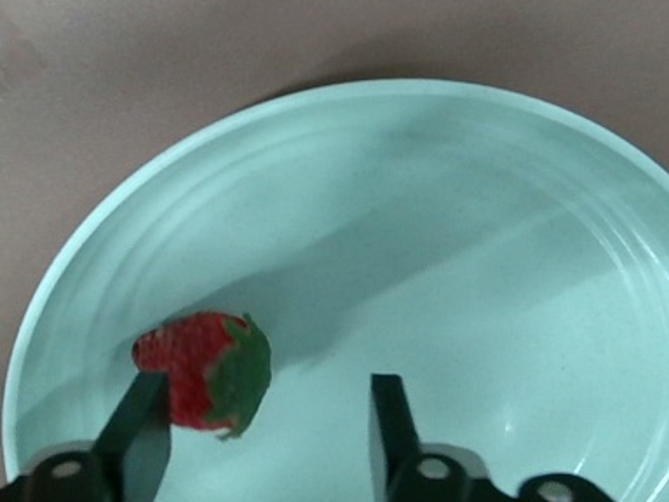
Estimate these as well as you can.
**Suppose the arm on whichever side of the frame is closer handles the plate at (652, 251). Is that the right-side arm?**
Yes.

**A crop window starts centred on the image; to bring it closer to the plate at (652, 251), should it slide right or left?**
Right.

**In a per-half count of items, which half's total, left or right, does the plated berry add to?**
Left.

